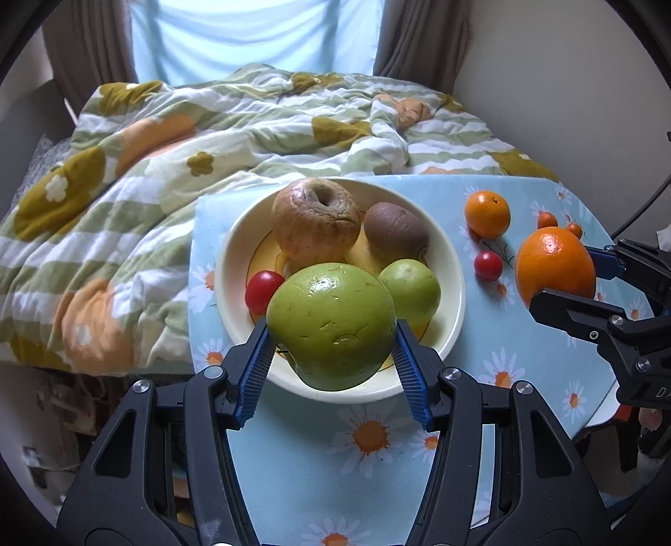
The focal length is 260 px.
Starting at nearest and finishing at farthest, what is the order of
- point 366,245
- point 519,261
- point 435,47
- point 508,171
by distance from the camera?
point 519,261, point 366,245, point 508,171, point 435,47

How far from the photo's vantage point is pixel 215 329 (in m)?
0.190

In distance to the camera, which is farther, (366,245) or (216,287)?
(366,245)

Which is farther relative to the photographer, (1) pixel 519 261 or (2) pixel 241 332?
(2) pixel 241 332

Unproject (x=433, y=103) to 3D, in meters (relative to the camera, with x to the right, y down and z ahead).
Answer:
(0.418, -0.641, 0.886)

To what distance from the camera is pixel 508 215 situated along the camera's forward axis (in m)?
0.245

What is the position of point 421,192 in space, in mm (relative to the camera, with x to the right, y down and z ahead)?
(111, -81, 306)

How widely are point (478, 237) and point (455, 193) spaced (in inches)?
2.91

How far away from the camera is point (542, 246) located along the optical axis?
101mm

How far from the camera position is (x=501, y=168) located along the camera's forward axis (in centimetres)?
60.7

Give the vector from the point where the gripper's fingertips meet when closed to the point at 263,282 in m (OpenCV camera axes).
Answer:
(-0.051, -0.016, 0.053)

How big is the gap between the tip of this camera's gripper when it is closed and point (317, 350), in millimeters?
48

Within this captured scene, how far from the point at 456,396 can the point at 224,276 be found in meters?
0.169

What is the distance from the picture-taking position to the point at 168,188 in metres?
0.481

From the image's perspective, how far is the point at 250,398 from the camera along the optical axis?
0.246 ft

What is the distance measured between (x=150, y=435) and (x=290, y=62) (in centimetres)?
151.4

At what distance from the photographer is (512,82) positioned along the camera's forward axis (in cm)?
74.3

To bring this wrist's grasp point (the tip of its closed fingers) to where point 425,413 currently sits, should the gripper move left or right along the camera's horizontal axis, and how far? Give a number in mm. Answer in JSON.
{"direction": "right", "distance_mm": 28}

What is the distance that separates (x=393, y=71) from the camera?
1.112 m

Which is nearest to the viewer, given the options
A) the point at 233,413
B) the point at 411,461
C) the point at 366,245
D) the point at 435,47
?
the point at 233,413

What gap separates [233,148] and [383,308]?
597 mm

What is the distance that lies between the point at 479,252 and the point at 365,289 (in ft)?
0.749

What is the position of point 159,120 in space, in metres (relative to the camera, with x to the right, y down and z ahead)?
(-0.472, -0.369, 0.510)

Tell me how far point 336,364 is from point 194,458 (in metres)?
0.056

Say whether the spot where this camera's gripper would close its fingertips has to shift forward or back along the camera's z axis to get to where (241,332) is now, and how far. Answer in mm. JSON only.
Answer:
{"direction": "forward", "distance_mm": 32}

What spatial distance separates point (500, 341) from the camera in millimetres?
206

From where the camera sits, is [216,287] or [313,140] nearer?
[216,287]
